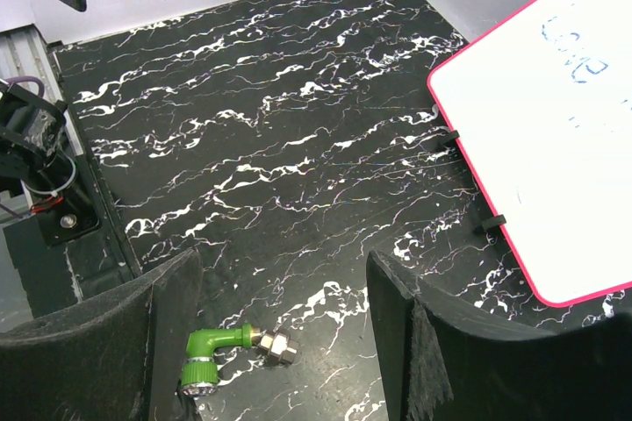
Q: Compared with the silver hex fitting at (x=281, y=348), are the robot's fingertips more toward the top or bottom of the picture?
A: Top.
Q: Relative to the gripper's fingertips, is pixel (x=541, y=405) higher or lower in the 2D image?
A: Lower.
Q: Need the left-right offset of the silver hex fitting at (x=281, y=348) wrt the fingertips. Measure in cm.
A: 1.4 cm left.
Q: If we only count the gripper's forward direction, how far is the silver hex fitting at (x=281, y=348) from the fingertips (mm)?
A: About 73 mm.
